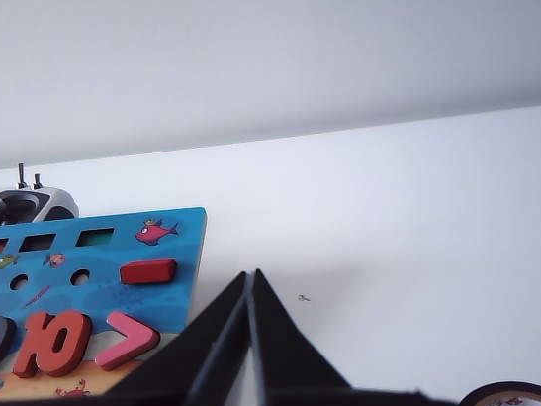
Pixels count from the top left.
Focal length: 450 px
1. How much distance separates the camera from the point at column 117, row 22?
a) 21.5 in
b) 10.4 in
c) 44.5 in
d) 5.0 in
a)
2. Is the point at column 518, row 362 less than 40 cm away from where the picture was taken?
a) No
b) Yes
b)
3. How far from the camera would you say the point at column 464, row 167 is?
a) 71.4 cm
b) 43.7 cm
b)
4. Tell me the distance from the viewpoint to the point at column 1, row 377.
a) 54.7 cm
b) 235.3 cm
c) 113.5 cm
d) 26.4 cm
d)
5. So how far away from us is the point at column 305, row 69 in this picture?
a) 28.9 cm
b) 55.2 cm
b)
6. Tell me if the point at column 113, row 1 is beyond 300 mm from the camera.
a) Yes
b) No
a)
